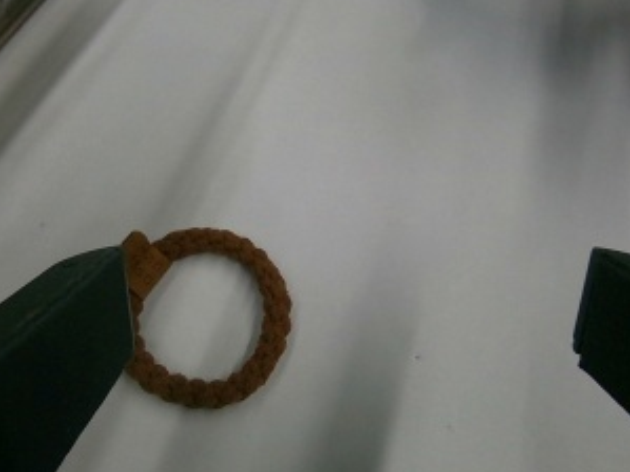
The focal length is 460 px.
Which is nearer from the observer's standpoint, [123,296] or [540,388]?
[123,296]

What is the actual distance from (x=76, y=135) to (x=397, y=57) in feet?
0.45

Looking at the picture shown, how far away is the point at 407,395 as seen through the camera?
14.2 cm

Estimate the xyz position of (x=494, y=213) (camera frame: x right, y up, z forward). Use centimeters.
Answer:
(6.9, 0.9, 17.7)

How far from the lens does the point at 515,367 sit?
0.15 m

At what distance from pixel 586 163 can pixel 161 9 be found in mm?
195

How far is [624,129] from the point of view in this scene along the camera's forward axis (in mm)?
209

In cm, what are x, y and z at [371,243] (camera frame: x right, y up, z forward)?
(2.0, -0.3, 16.3)

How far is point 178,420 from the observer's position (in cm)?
12.9

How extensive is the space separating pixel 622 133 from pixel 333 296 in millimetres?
160

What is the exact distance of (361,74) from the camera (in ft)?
0.65

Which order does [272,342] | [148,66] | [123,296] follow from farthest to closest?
[148,66], [272,342], [123,296]

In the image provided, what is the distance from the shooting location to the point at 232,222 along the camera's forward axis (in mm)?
157

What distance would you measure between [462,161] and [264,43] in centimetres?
9.8

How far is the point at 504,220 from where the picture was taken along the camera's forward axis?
0.579ft

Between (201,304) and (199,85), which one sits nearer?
(201,304)

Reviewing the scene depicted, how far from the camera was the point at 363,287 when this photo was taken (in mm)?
155

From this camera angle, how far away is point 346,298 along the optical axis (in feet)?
0.50

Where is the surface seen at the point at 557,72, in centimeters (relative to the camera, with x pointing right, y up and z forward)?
(11.6, 7.8, 21.8)

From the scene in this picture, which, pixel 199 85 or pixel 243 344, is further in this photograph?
pixel 199 85

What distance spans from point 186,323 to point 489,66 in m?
0.18

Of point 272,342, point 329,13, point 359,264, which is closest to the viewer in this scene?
point 272,342

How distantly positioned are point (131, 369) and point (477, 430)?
105mm
